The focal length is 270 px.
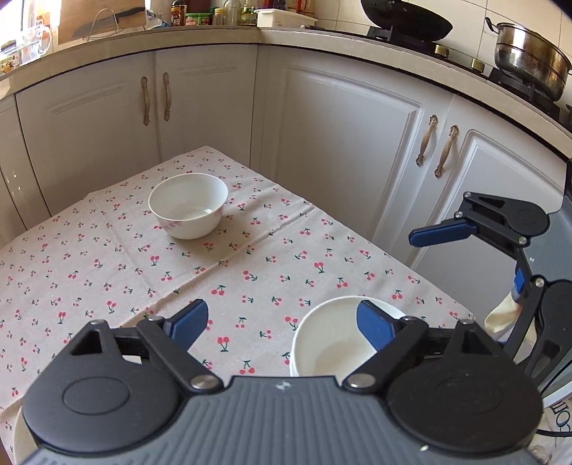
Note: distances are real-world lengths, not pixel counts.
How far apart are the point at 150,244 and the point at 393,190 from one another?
0.632 metres

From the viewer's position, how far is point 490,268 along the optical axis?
56.3 centimetres

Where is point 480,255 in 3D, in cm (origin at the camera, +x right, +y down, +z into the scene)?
(53.1, 4.2, 57.5)

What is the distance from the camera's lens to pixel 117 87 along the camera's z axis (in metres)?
0.491

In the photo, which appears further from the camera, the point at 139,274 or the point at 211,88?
the point at 211,88

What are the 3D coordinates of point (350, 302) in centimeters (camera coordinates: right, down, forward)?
(5.6, 5.2, 21.5)

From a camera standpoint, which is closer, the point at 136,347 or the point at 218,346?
the point at 136,347

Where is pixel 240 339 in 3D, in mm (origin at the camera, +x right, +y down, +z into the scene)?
(-43, 100, 254)

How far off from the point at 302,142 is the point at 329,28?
27.50 inches

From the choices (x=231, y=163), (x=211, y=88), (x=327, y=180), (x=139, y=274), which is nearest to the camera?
(x=139, y=274)

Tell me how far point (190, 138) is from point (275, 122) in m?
0.299

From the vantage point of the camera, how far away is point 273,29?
613mm

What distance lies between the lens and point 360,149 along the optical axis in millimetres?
712

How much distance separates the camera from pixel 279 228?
0.379 meters

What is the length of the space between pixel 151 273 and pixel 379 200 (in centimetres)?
65.3

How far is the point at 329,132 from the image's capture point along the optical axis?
2.454 feet

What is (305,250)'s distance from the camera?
35.2cm

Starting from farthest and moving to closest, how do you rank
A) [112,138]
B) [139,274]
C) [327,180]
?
1. [327,180]
2. [112,138]
3. [139,274]

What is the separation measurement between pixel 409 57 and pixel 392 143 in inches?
9.74

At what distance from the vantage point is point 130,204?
0.388m

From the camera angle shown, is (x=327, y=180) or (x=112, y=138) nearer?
(x=112, y=138)

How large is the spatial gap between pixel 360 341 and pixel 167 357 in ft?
0.644

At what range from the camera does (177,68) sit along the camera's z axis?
1.911 ft
